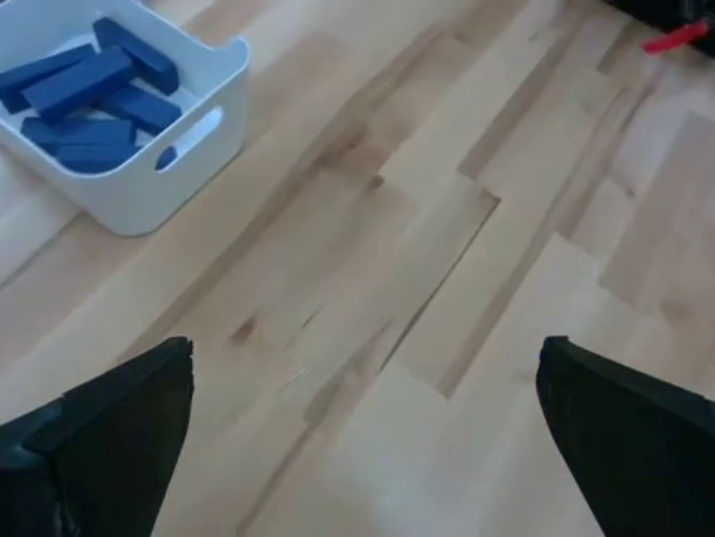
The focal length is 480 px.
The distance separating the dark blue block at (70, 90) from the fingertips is 32.7 cm.
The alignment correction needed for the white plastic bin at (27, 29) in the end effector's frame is 23.1 cm left and 10.5 cm up.
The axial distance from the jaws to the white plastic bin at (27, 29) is 29.7 cm.
